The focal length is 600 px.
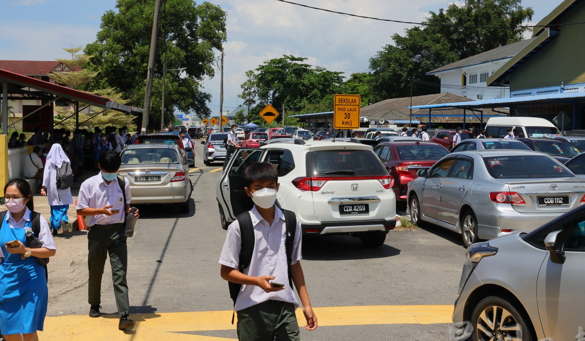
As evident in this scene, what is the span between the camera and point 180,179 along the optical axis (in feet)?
45.3

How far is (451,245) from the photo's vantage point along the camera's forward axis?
35.2 feet

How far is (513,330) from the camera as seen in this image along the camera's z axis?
4.73m

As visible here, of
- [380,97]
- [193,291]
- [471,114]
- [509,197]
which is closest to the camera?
[193,291]

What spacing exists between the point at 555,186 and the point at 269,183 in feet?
22.3

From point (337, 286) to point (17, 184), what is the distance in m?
4.53

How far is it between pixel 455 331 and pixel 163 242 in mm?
6631

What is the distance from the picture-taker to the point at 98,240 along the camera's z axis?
6.20 m

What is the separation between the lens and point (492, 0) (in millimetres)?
72695

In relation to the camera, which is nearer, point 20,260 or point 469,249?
point 20,260

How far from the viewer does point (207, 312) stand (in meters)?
6.70

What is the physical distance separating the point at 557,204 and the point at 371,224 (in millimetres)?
2780

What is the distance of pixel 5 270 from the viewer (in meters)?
4.49

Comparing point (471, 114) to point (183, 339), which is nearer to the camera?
point (183, 339)

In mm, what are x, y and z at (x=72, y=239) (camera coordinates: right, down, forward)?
(-4098, 1281, 11022)

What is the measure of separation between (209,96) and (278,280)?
5606 centimetres

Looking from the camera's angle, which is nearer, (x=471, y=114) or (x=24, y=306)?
(x=24, y=306)

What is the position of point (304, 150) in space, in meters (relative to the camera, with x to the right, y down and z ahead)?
(0.18, -0.31, 9.50)

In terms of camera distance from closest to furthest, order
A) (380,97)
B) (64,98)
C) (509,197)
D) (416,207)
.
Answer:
(509,197), (416,207), (64,98), (380,97)

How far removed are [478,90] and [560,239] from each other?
5880cm

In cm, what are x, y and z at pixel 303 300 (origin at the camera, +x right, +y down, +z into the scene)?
(7, 80, 370)

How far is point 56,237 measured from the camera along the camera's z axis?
11.1 metres

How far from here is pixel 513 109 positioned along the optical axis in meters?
38.8
